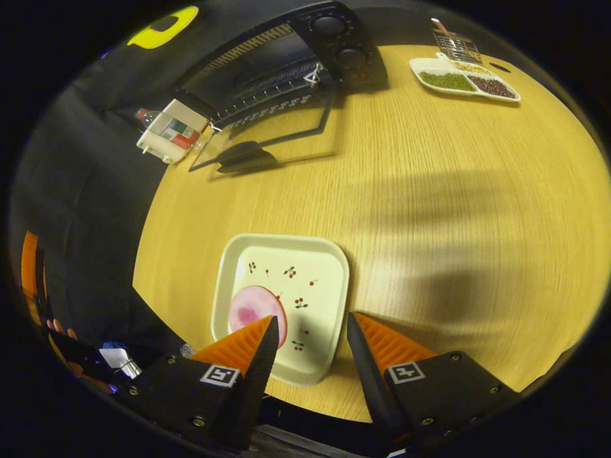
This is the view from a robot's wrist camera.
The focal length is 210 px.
* **measured depth of the point at 365,254:** 15.4 centimetres.
* **measured depth of the point at 218,367:** 6.4 centimetres.
* **measured depth of the square cream plate seen at 308,286:** 17.0 centimetres.
* **measured depth of the bench seen at 441,210:** 13.3 centimetres.
